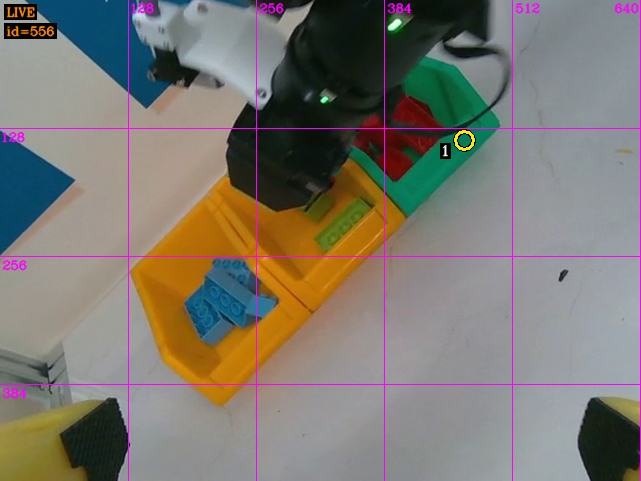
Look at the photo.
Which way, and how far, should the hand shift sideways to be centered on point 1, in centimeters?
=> Right 11 cm.
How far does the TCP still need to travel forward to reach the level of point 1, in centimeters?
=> ~34 cm.
